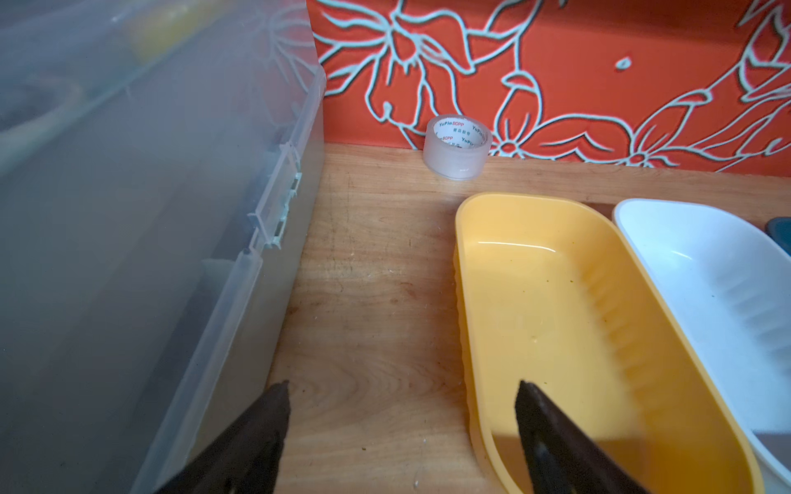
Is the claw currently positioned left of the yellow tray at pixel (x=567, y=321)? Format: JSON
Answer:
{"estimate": true}
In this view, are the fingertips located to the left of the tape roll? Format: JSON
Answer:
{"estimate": true}
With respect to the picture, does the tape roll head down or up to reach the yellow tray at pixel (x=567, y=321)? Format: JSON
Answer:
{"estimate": "down"}
